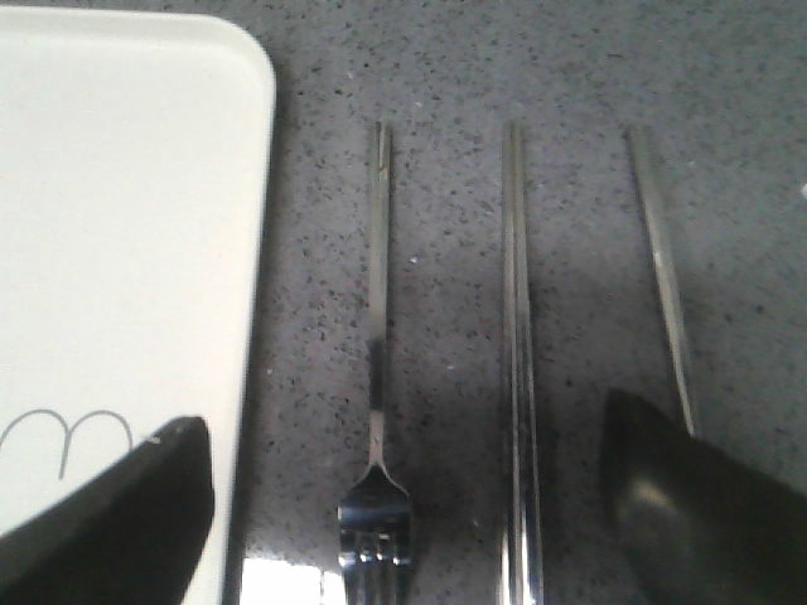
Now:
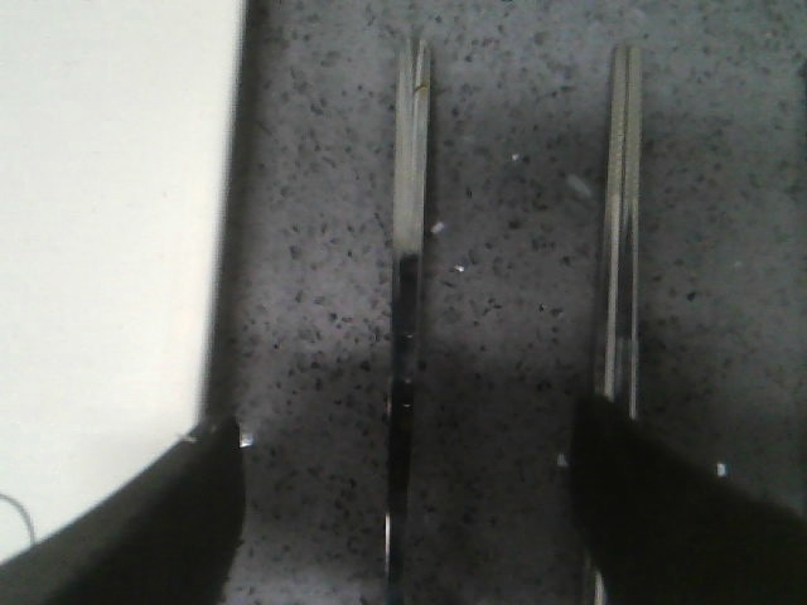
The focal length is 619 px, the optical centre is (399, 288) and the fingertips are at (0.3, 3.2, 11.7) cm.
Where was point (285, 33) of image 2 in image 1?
[299, 138]
